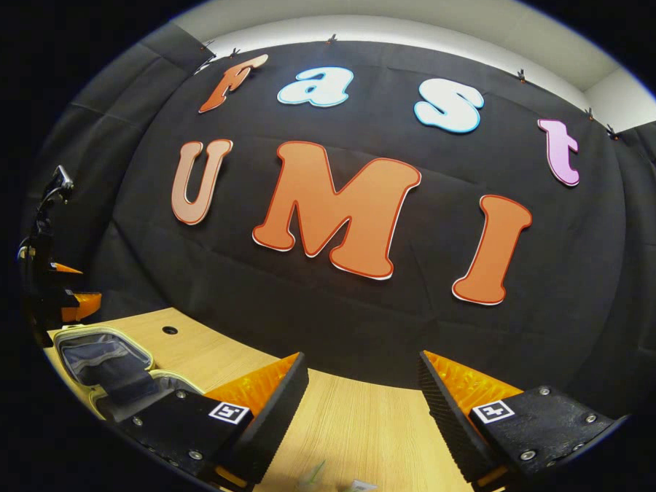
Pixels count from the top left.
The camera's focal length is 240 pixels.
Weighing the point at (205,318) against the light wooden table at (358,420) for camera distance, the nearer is the light wooden table at (358,420).
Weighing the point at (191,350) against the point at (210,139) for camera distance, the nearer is the point at (191,350).
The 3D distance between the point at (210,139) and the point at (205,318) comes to 618 mm.
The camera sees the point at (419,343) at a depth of 505 mm.
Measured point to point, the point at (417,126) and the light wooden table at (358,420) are 788 mm apart.
